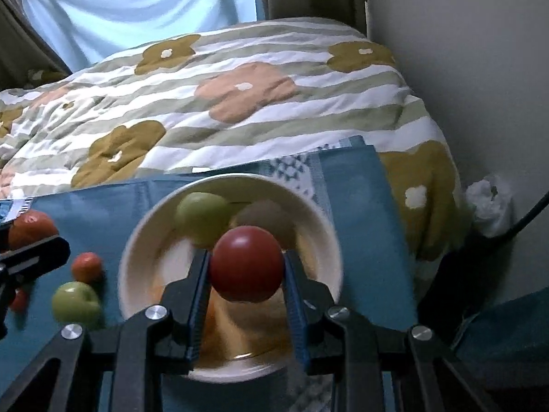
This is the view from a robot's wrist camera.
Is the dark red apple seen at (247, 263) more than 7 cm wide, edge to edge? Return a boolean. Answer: False
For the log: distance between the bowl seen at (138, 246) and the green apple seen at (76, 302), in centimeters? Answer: 8.7 cm.
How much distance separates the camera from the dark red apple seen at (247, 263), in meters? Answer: 0.103 m.
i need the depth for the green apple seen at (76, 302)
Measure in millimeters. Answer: 216 mm.
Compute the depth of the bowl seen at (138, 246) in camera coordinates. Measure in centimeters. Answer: 26.3 cm.
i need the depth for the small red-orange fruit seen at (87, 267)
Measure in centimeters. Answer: 25.8 cm.
